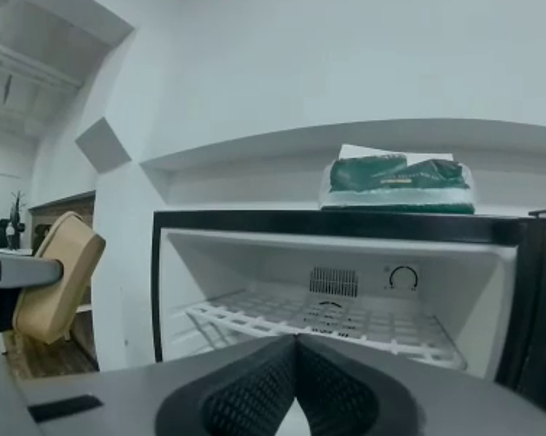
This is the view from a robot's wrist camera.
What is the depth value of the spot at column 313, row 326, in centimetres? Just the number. 26.4
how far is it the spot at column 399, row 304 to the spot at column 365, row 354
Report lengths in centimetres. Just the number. 30.6
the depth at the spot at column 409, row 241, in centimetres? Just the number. 14.7
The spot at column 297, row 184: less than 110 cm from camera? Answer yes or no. yes
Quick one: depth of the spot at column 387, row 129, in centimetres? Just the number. 44.9
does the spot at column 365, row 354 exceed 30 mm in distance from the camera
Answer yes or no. yes
